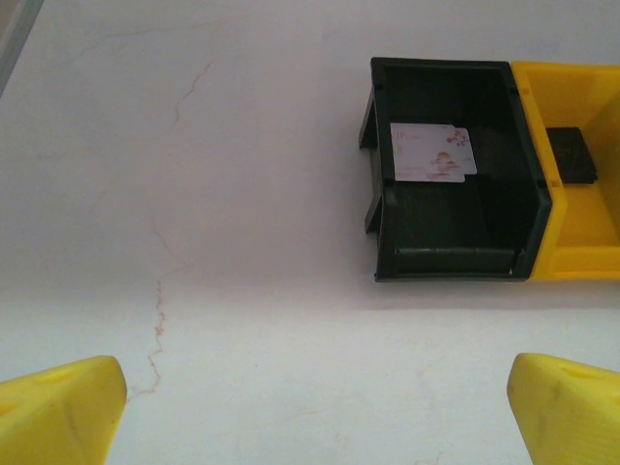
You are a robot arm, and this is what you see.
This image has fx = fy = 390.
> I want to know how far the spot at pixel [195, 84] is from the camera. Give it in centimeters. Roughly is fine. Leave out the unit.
40
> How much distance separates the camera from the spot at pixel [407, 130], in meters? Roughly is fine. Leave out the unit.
0.38
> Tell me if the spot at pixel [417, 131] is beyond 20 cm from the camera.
Yes.
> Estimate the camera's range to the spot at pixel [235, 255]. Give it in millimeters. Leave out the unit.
326
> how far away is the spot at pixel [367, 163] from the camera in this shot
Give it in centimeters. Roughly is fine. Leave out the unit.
37
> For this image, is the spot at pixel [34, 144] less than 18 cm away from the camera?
No.
